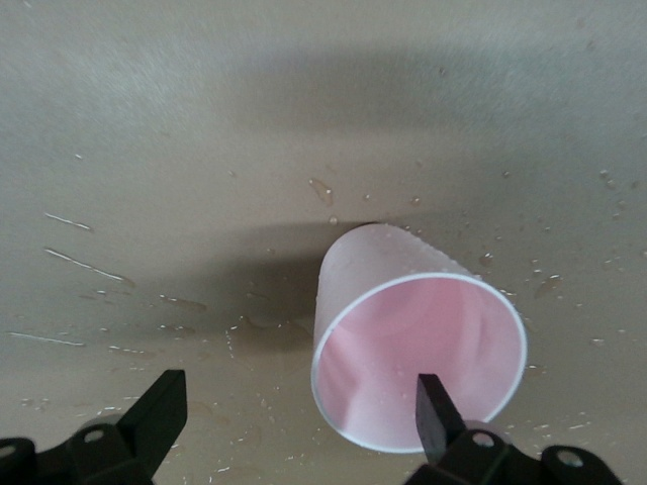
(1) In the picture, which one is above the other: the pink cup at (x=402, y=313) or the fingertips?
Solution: In the picture, the pink cup at (x=402, y=313) is above the fingertips.
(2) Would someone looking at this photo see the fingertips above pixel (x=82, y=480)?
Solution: Yes.
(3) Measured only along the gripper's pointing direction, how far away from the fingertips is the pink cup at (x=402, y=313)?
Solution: 2 inches or so.
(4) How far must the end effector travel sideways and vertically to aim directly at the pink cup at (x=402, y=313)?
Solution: Adjust 2 inches to the right and 1 inch up.
